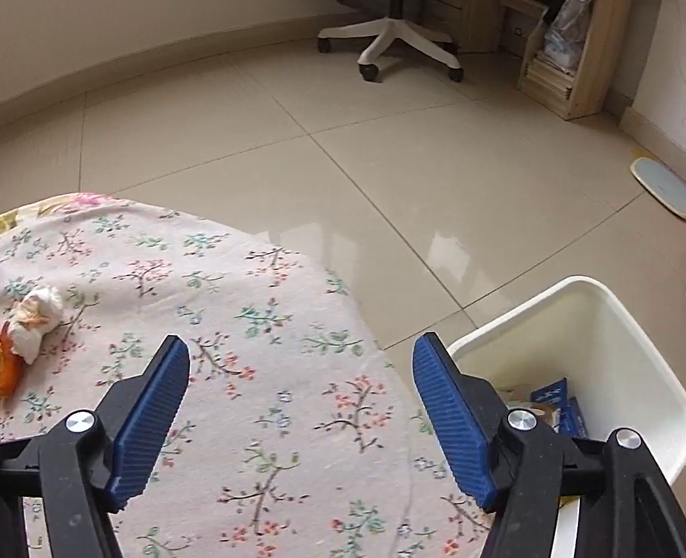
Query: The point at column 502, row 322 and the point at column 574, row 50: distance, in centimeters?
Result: approx 120 centimeters
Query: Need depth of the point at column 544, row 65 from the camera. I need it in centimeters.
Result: 111 centimeters from the camera.
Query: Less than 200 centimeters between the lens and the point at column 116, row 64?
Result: yes
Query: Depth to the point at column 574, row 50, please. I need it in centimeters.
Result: It's 98 centimeters away.
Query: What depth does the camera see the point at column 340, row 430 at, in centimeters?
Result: Roughly 25 centimeters from the viewpoint.
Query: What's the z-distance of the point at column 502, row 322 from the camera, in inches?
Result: Approximately 12 inches.
